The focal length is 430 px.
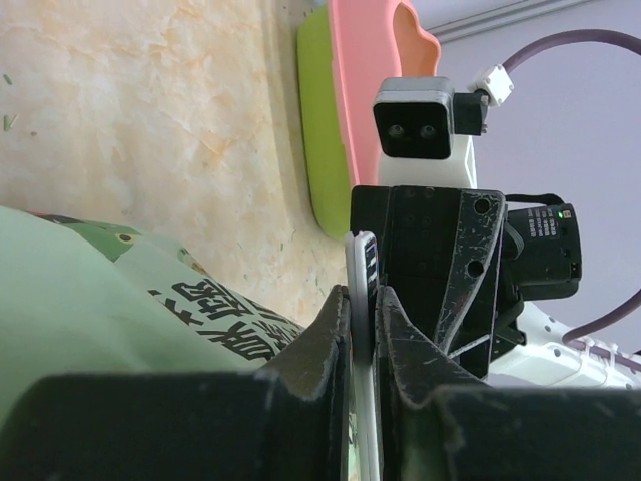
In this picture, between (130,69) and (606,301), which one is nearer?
(130,69)

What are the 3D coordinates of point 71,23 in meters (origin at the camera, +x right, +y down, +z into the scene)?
(-0.164, -0.144, 0.302)

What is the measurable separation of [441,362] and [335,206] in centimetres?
46.9

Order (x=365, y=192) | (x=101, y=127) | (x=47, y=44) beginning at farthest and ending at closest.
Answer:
(x=101, y=127) → (x=47, y=44) → (x=365, y=192)

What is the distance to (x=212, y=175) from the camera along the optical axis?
16.03 inches

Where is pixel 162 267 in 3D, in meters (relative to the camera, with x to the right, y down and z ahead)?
(-0.073, 0.012, 0.209)

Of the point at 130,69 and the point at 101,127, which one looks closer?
the point at 101,127

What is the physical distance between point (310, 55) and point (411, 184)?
1.235 feet

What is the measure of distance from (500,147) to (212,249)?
68.0 cm

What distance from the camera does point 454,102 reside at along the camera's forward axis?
22.4cm

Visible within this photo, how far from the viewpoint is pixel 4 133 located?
10.11 inches

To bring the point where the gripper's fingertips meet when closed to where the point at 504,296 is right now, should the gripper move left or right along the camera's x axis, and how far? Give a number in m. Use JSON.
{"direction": "right", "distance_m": 0.123}

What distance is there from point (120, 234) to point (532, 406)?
0.218 m

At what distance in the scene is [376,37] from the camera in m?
0.501

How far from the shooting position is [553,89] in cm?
79.7

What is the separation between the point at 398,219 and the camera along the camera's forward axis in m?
0.230

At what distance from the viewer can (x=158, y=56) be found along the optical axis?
0.367 meters

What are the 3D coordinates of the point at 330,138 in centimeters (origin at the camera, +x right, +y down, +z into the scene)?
(1.3, -12.5, 53.7)

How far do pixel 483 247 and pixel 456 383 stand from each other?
149 mm

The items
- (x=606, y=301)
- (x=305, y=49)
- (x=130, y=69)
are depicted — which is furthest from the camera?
(x=606, y=301)

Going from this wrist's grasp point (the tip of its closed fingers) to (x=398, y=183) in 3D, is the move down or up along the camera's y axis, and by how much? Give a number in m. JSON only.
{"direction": "up", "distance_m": 0.053}

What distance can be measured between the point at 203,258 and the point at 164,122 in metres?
0.115

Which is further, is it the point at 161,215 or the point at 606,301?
the point at 606,301

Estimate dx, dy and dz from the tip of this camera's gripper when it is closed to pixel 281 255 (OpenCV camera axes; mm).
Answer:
(-57, -3, 347)

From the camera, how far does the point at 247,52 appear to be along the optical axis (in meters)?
0.486

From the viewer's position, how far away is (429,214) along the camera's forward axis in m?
0.224

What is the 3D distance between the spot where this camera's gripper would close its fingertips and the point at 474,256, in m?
0.084
